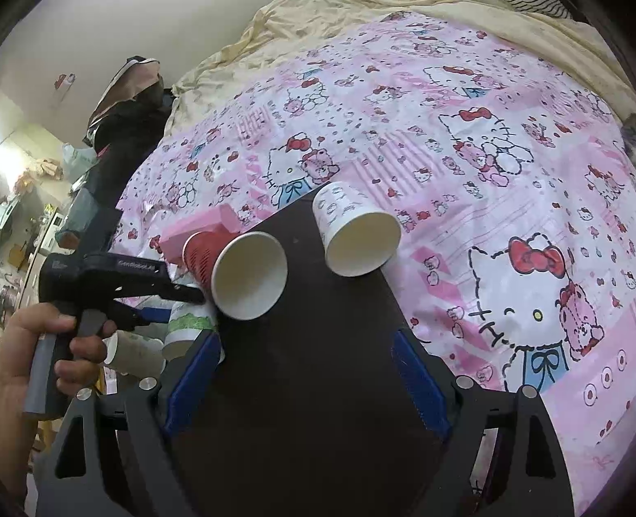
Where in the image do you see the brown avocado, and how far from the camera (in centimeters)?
The camera can't see the brown avocado from here.
At which pixel can you see a pink bedspread, and how far away, in centimeters?
(458, 127), 25 cm
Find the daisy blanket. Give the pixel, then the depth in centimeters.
I don't see the daisy blanket anywhere in the frame.
So how far away from us is pixel (492, 136) in this picture? Roughly is fine. Tell me briefly.
Around 22 cm.
